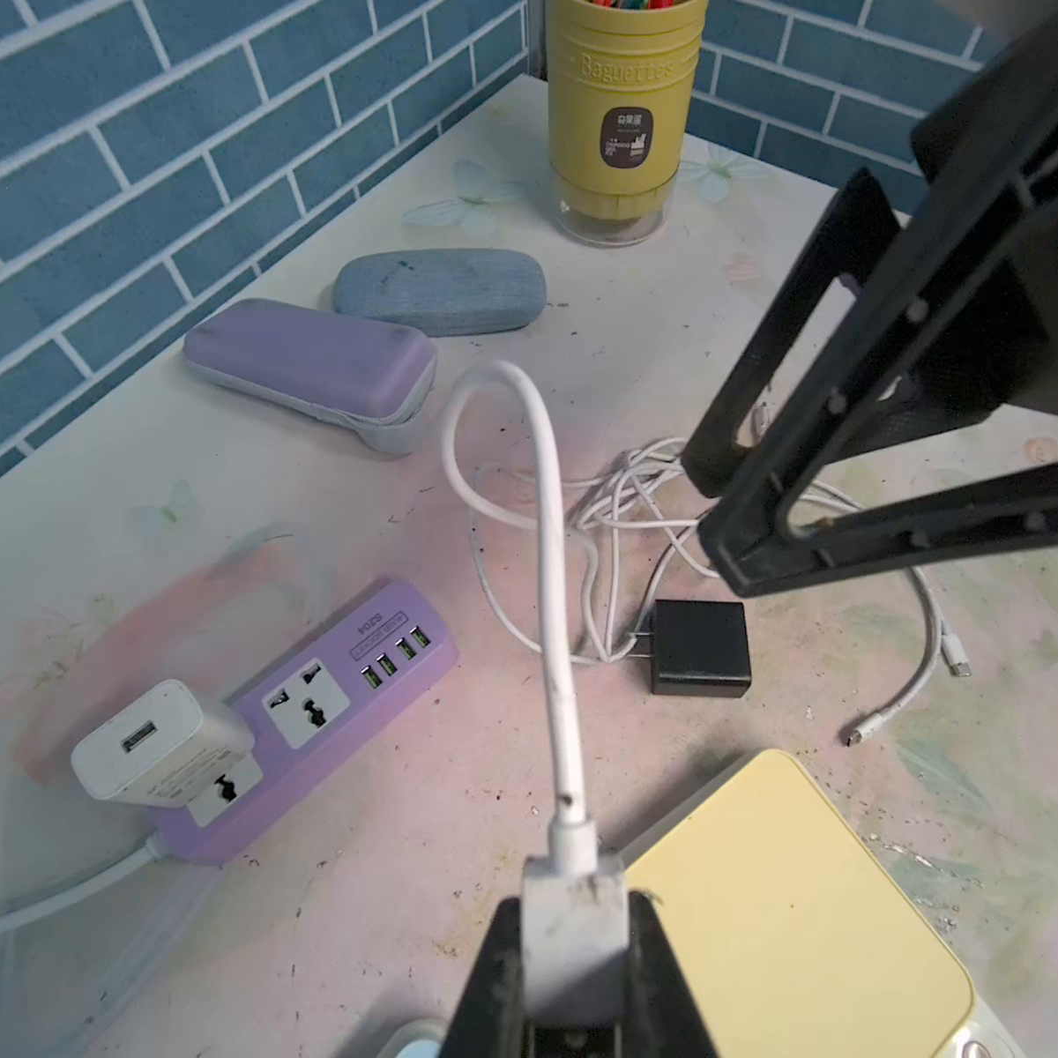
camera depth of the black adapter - 320 mm
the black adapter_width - 52 mm
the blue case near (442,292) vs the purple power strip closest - The purple power strip
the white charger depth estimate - 232 mm
